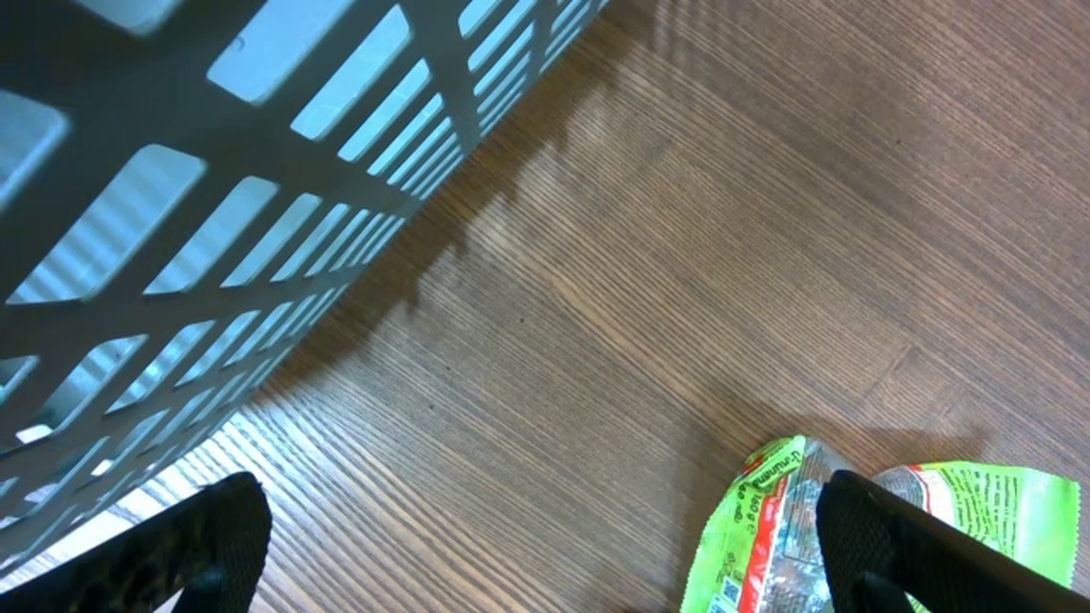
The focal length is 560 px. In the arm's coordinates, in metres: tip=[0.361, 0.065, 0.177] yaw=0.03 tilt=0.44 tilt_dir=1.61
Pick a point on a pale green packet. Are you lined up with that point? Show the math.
Pale green packet: pixel (1009, 504)
Going straight down, the gripper lands at: (545, 368)
Error right in the image ≈ 0.226 m
Error up in the image ≈ -0.061 m
Image right, in the arm's axes = (cos(yaw), sin(yaw)) = (cos(0.03), sin(0.03)) = (1.000, 0.030)
Image up, in the arm's axes = (-sin(yaw), cos(yaw)) = (-0.030, 1.000)
Move = error right × image right + error up × image up = 0.226 × (1.000, 0.030) + (-0.061) × (-0.030, 1.000) = (0.228, -0.054) m
Goal = tip + move = (0.361, 0.065) + (0.228, -0.054) = (0.589, 0.011) m
Distance to move = √(0.228² + (-0.054)²) = 0.234 m
Lined up (within 0.02 m)? 0.234 ≥ 0.02, so no
